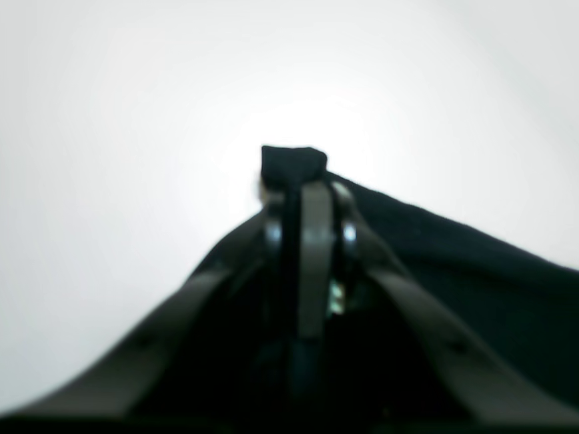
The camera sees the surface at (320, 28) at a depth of 15 centimetres.
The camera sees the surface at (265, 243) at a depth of 10 centimetres.
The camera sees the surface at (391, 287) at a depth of 8 centimetres.
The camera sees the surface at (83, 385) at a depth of 5 centimetres.
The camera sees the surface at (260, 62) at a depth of 15 centimetres.
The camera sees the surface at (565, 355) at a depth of 14 centimetres.
